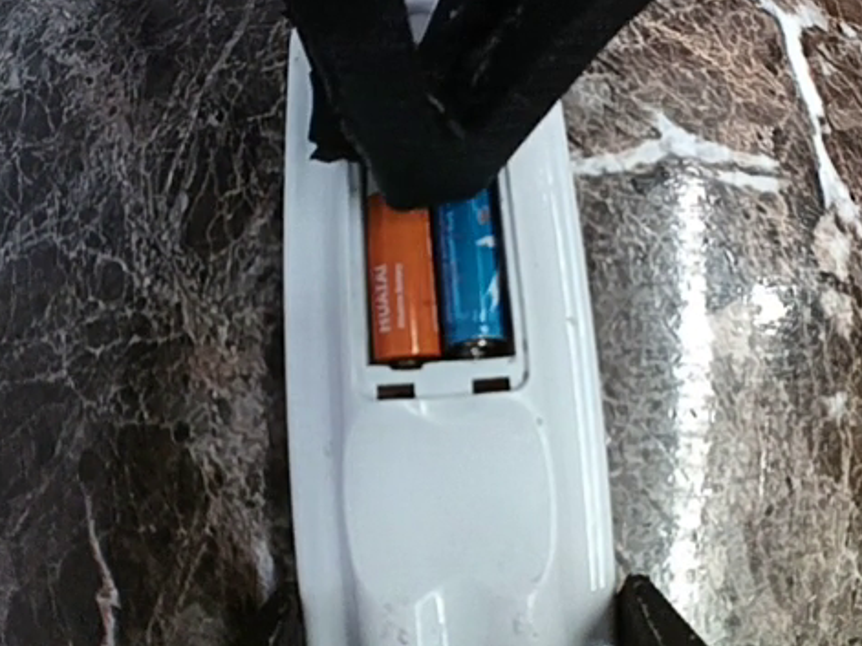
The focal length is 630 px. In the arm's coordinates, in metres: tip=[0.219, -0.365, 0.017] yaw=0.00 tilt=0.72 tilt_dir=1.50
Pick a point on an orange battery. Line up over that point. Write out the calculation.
Orange battery: pixel (399, 247)
Going straight down, the gripper lands at: (466, 611)
Error right in the image ≈ -0.010 m
Error up in the image ≈ 0.057 m
Image right, in the arm's axes = (cos(yaw), sin(yaw)) = (cos(0.00), sin(0.00)) = (1.000, 0.000)
Image up, in the arm's axes = (-sin(yaw), cos(yaw)) = (0.000, 1.000)
Move = error right × image right + error up × image up = -0.010 × (1.000, 0.000) + 0.057 × (0.000, 1.000) = (-0.010, 0.057) m
Target = tip + move = (0.219, -0.365) + (-0.010, 0.057) = (0.209, -0.308) m
Length of the move = √((-0.010)² + 0.057²) = 0.058 m
Lined up before the move (within 0.02 m)? 0.058 ≥ 0.02, so no
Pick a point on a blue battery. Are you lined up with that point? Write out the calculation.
Blue battery: pixel (473, 304)
Going straight down, the gripper lands at: (466, 611)
Error right in the image ≈ 0.001 m
Error up in the image ≈ 0.048 m
Image right, in the arm's axes = (cos(yaw), sin(yaw)) = (cos(0.00), sin(0.00)) = (1.000, 0.000)
Image up, in the arm's axes = (-sin(yaw), cos(yaw)) = (0.000, 1.000)
Move = error right × image right + error up × image up = 0.001 × (1.000, 0.000) + 0.048 × (0.000, 1.000) = (0.001, 0.048) m
Target = tip + move = (0.219, -0.365) + (0.001, 0.048) = (0.220, -0.317) m
Length of the move = √(0.001² + 0.048²) = 0.048 m
Lined up (within 0.02 m)? 0.048 ≥ 0.02, so no
